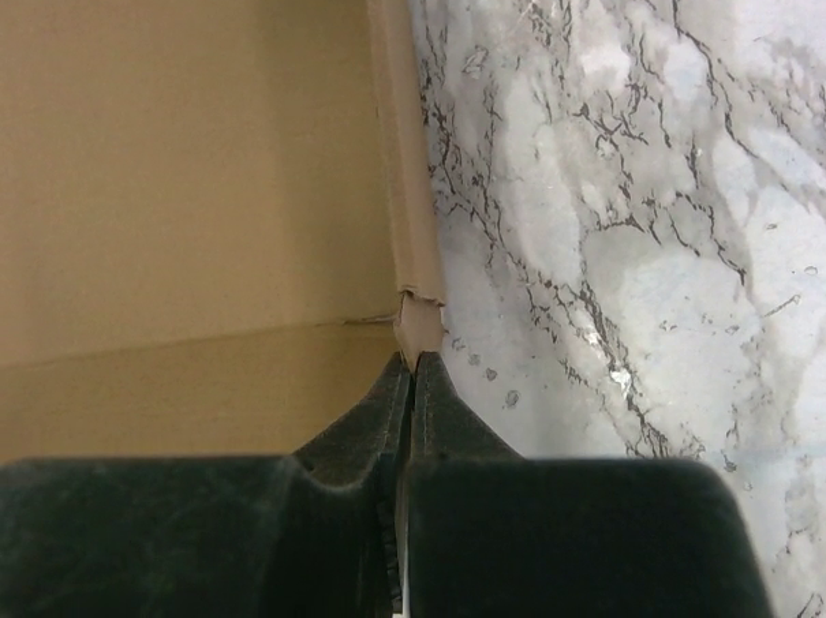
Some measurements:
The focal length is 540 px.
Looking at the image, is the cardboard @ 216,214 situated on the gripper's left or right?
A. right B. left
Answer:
B. left
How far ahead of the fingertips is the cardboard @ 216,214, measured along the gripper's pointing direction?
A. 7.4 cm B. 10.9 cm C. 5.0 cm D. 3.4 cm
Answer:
A. 7.4 cm
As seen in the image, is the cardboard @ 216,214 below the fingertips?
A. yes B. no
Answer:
B. no
